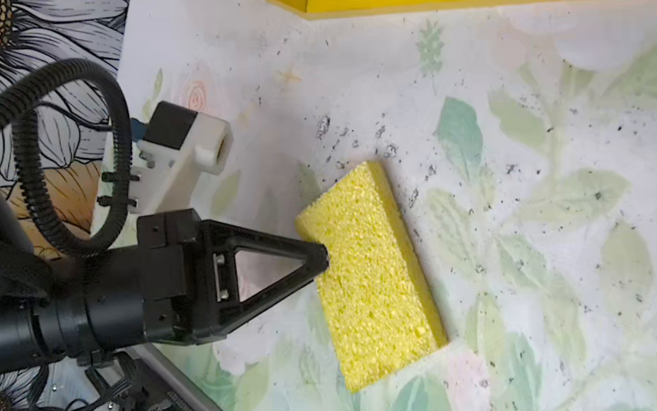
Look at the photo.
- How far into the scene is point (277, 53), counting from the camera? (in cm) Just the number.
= 41.5
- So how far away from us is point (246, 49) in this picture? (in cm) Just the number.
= 44.7
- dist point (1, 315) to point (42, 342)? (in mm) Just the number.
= 22
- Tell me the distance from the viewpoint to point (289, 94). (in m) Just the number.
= 0.402
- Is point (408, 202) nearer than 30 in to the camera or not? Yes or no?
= yes
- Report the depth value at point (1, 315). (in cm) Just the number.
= 29.5
